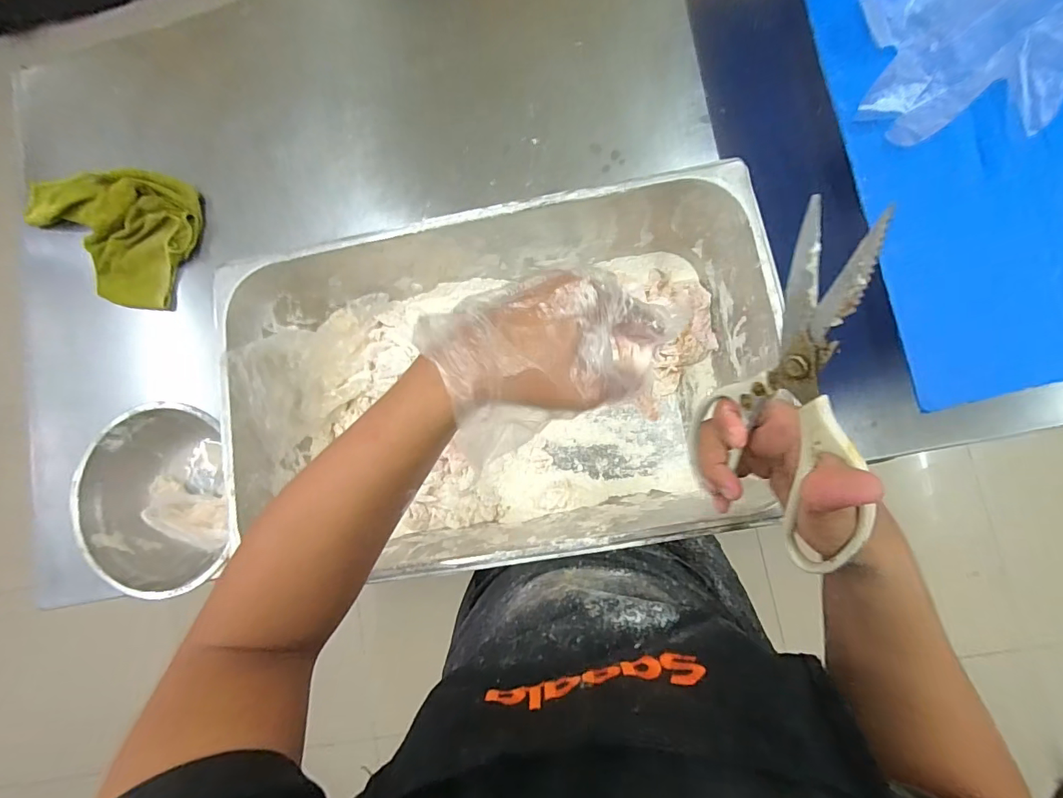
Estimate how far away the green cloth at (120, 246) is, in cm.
62.1
